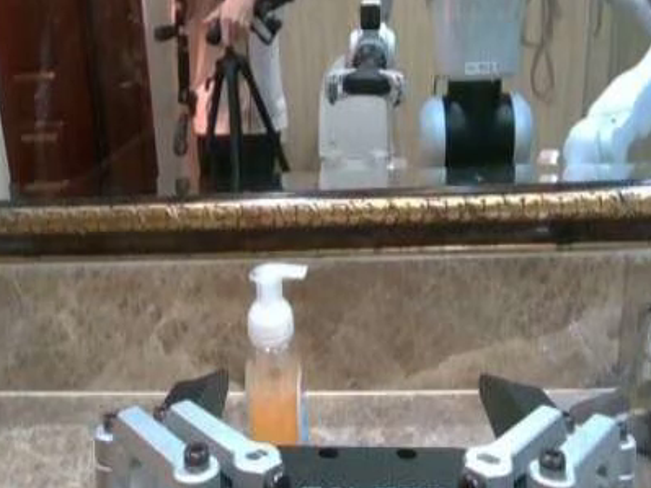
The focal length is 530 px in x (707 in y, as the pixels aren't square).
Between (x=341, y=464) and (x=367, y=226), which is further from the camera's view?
(x=367, y=226)

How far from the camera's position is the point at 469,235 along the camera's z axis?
555mm

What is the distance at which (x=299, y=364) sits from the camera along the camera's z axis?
494 mm

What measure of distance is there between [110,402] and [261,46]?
3.824 ft

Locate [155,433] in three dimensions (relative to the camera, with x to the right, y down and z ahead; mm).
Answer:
(-44, 37, 140)

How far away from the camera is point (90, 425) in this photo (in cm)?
59.1

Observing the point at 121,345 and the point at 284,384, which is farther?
the point at 121,345

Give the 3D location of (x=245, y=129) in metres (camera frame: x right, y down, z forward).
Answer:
(-0.255, -0.277, 1.678)

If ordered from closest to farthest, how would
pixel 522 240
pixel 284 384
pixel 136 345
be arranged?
1. pixel 284 384
2. pixel 522 240
3. pixel 136 345

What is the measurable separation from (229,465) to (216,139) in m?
1.66

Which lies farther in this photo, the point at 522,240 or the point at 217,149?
the point at 217,149

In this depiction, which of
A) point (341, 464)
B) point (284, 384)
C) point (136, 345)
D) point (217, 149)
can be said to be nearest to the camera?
point (341, 464)

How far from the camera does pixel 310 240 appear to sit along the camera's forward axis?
0.57 metres

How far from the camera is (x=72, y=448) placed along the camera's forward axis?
55.9 cm

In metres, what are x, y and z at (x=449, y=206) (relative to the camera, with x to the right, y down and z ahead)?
(0.128, -0.030, 0.543)

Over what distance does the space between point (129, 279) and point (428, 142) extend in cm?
78.4

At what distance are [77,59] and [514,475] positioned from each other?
208.0 centimetres

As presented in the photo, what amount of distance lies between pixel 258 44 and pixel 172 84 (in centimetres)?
48.3

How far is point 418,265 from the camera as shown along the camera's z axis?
22.35 inches

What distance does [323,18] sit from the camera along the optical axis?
2.69m

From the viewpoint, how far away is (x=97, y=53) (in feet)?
6.20

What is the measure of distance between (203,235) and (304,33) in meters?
2.19

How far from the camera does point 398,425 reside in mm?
559
